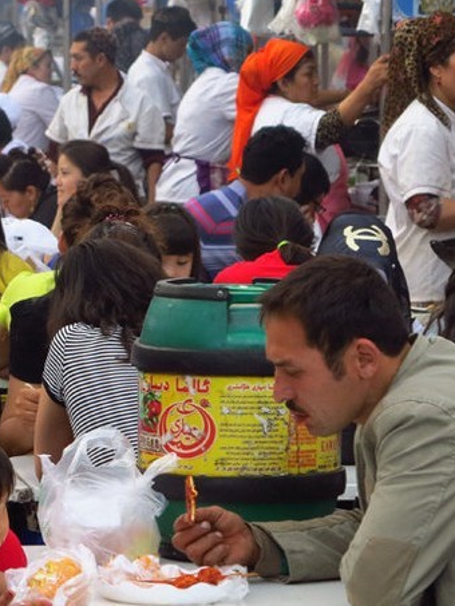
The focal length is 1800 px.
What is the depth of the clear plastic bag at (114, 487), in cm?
367.2
